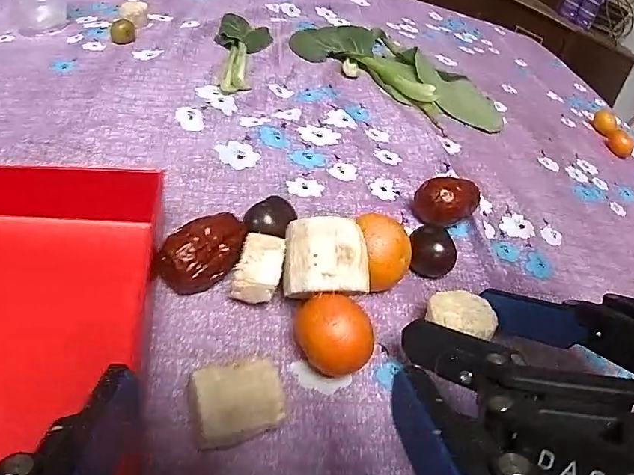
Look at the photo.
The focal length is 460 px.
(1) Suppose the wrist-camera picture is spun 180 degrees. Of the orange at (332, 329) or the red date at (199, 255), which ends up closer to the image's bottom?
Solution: the red date
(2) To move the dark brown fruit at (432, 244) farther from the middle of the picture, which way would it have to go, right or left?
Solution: right
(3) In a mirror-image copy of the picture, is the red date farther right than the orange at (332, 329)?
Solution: yes
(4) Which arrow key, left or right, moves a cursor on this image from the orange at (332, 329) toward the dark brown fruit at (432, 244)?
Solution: right
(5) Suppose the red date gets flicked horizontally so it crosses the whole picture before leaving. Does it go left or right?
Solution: right
